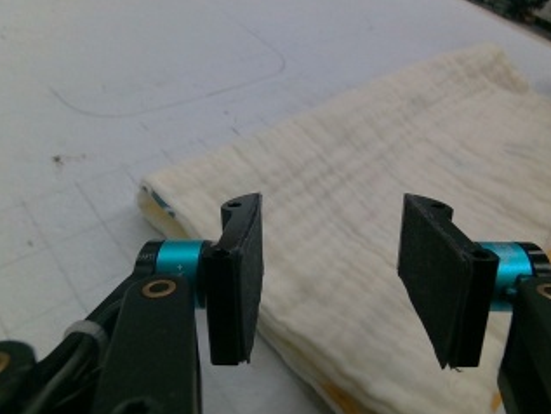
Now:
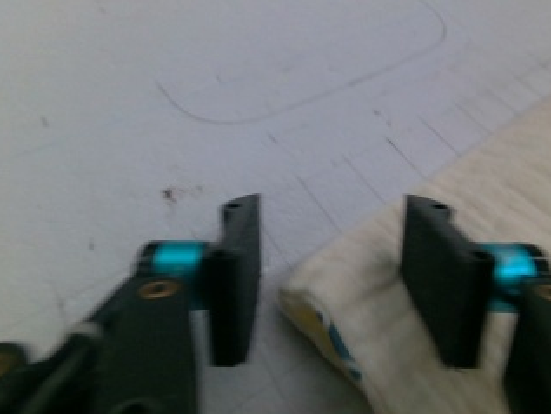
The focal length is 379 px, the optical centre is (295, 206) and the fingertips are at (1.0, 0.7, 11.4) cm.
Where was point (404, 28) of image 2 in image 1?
[253, 62]
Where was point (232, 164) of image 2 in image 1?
[111, 141]
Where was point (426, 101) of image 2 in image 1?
[264, 106]
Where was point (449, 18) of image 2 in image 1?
[288, 57]
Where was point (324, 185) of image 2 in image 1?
[181, 154]
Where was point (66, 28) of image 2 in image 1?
out of view
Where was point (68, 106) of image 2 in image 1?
out of view
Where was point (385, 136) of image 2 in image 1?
[231, 127]
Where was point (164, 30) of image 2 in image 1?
[58, 53]
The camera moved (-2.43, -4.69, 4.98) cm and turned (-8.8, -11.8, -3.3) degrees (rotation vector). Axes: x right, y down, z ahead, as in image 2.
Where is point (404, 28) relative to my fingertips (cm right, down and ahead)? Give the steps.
Same point in image 1: (253, 62)
Lens distortion: small
With the camera's turn undone = (253, 62) rotated by (8.8, 11.8, 3.3) degrees = (342, -10)
Disparity in x = 342 - 404 = -62 px
Pixels from centre = 342 - 295 = 47 px
Depth = (focal length × move right - pixels from centre × move ahead) / disparity = (379 × (-2.43) - 47 × 4.98) / (-62) = (-920.97 - 234.06) / (-62) = -1155.03 / (-62) = 18.6 cm
Right of the camera = (x - centre x) × depth / focal length = (404 - 295) × 18.6 / 379 = 5.3 cm
Down from the camera = (y - centre y) × depth / focal length = (28 - 206) × 18.6 / 379 = -8.7 cm
Offset = (right, down, depth) - fingertips = (5.3, -8.7, 18.6) - (1.0, 0.7, 11.4) = (4.3, -9.4, 7.2) cm
Between the fingers? no
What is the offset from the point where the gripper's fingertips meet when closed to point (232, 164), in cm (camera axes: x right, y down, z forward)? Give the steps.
Same point in image 1: (111, 141)
Lens distortion: small
With the camera's turn undone = (111, 141) rotated by (8.8, 11.8, 3.3) degrees = (200, 78)
Disparity in y = 78 - 164 = -86 px
Pixels from centre = 78 - 206 = -128 px
Depth = (focal length × move down - pixels from centre × move ahead) / disparity = (379 × (-4.69) - (-128) × 4.98) / (-86) = (-1777.51 - (-637.44)) / (-86) = -1140.07 / (-86) = 13.3 cm
Right of the camera = (x - centre x) × depth / focal length = (232 - 295) × 13.3 / 379 = -2.2 cm
Down from the camera = (y - centre y) × depth / focal length = (164 - 206) × 13.3 / 379 = -1.5 cm
Offset = (right, down, depth) - fingertips = (-2.2, -1.5, 13.3) - (1.0, 0.7, 11.4) = (-3.2, -2.2, 1.9) cm
Between the fingers? no
